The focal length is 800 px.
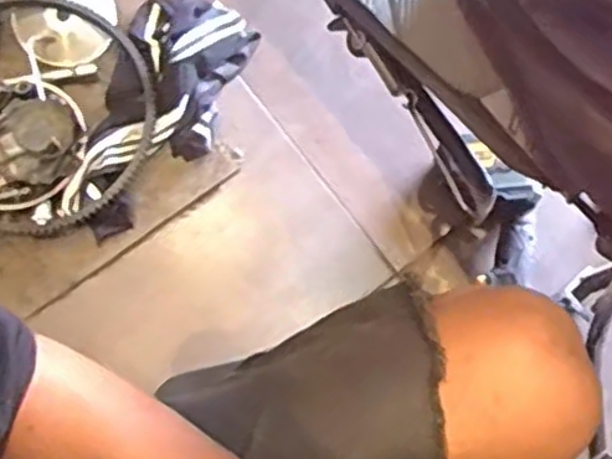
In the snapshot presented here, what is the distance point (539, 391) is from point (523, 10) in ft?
0.819

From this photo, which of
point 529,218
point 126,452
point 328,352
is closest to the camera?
point 126,452

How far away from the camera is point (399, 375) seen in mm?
478

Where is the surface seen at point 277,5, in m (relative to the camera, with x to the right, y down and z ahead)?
(-0.037, -0.294, 1.039)

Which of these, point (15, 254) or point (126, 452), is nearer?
point (126, 452)

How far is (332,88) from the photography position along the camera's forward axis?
3.286 ft

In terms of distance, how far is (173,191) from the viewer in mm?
957

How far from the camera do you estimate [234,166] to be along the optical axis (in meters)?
0.966

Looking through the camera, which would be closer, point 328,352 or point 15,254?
point 328,352

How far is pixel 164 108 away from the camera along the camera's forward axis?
957 millimetres

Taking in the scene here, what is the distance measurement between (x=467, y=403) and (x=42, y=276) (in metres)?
0.623

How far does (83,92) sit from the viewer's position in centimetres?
98.4

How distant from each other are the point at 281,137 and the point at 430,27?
0.403 meters

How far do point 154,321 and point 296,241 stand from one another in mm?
180

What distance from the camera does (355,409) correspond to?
47.7 cm

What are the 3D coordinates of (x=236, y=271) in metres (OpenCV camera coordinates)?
(-0.077, 0.046, 0.931)

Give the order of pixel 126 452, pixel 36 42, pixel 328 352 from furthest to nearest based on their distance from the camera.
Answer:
pixel 36 42 > pixel 328 352 > pixel 126 452

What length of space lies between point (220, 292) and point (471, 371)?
513 mm

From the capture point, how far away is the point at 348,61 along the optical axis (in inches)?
39.62

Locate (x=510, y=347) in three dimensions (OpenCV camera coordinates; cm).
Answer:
(11.6, 6.7, 44.9)

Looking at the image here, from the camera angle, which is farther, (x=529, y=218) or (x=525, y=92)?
(x=529, y=218)

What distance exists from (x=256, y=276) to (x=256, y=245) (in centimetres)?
3.6

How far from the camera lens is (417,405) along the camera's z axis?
46.5 centimetres
